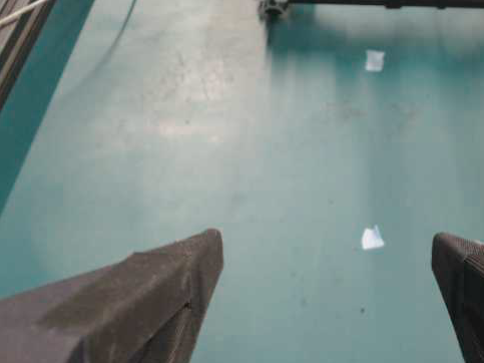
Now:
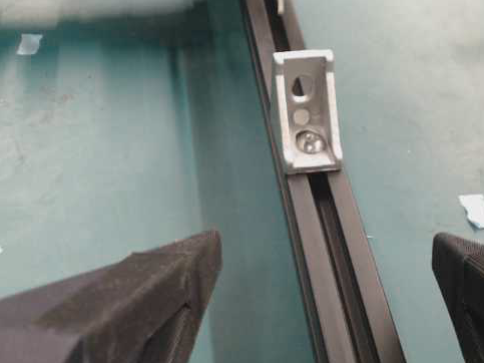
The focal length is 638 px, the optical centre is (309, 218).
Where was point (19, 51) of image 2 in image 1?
[367, 67]
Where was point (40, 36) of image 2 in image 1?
[382, 53]
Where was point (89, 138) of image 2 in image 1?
[436, 153]
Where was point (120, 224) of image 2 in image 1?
[470, 232]
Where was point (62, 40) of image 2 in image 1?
[401, 58]
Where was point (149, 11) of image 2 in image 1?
[470, 33]
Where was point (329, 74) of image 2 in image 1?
out of view
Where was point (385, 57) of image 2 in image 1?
out of view
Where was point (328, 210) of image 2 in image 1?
out of view
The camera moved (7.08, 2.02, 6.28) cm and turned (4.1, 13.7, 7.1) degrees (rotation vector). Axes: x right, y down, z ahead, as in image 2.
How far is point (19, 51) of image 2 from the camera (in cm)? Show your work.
Match in image 1: (367, 67)
Lens distortion: small
Corrected for the turn = (367, 67) rotated by (-4.1, -13.7, -7.1) degrees = (198, 117)
Shift in x = 198 - 19 = 179 px
Pixels from centre = 198 - 309 = -111 px
Depth = (focal length * move right - pixels from centre * move ahead) / shift = (638 * 7.08 - (-111) * 6.28) / 179 = (4517.04 - (-697.08)) / 179 = 5214.12 / 179 = 29.1 cm
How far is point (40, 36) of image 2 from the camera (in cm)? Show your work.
Match in image 1: (382, 53)
Lens distortion: small
Corrected for the turn = (382, 53) rotated by (-4.1, -13.7, -7.1) degrees = (211, 102)
Shift in x = 211 - 40 = 171 px
Pixels from centre = 211 - 309 = -98 px
Depth = (focal length * move right - pixels from centre * move ahead) / shift = (638 * 7.08 - (-98) * 6.28) / 171 = (4517.04 - (-615.44)) / 171 = 5132.48 / 171 = 30.0 cm
